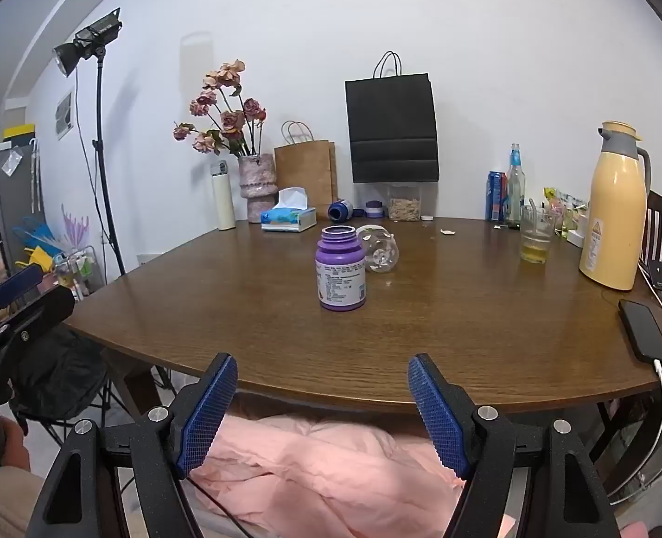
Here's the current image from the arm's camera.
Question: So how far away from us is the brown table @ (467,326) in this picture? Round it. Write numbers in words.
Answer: Thirty-one centimetres.

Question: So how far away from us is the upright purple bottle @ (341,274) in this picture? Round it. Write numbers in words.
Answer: Thirty-five centimetres.

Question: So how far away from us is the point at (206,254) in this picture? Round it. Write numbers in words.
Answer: Sixty-six centimetres.

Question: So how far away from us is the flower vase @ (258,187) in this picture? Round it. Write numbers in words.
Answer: Ninety-one centimetres.

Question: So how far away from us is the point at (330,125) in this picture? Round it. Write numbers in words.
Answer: Eighty-eight centimetres.

